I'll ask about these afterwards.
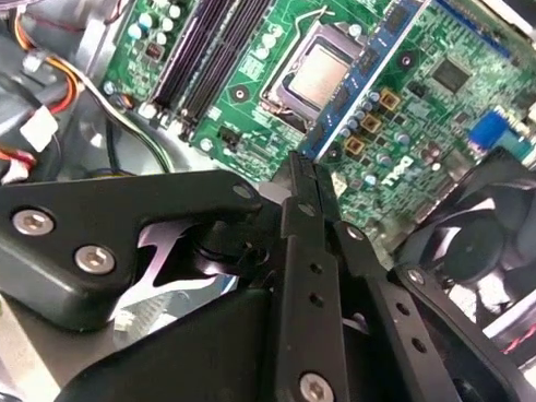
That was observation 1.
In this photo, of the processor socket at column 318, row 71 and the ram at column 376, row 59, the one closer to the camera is the ram.
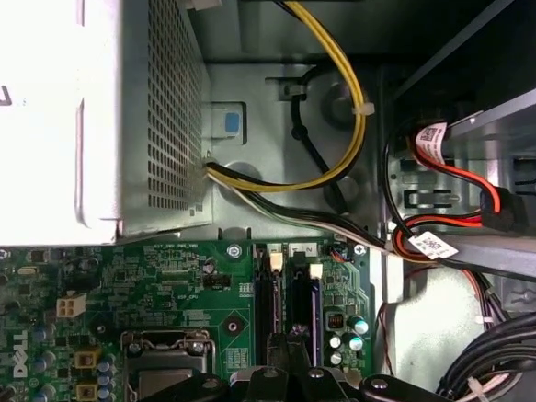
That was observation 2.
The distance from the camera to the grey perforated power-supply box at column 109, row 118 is 7.0 cm.
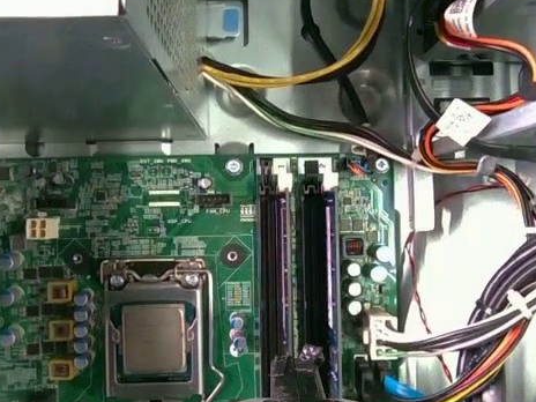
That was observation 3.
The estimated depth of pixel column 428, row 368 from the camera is 22.8 cm.
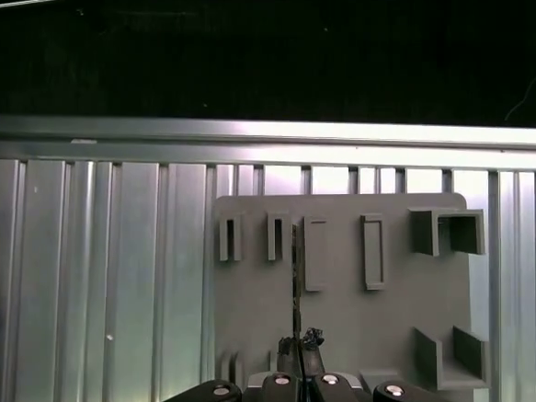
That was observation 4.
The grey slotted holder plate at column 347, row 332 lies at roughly 29.0 cm from the camera.
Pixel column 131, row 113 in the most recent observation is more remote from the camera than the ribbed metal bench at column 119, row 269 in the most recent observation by 79.0 cm.
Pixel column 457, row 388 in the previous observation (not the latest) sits 17.4 cm from the camera.
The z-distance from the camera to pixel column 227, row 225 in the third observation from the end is 22.0 cm.
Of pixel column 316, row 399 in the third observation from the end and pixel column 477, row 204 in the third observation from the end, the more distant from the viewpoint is pixel column 477, row 204 in the third observation from the end.
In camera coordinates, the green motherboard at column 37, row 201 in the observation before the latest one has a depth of 21.7 cm.
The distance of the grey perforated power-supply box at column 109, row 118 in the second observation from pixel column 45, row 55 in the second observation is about 1.8 cm.
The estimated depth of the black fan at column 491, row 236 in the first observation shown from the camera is 21.2 cm.
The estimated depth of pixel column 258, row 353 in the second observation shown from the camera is 20.8 cm.
